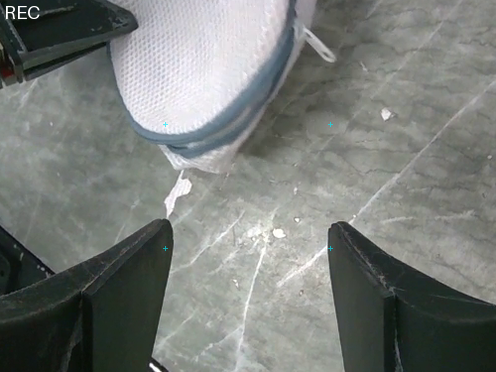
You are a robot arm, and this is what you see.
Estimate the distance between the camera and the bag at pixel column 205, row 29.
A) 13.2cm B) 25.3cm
B)
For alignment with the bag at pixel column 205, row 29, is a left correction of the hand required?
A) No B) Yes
B)
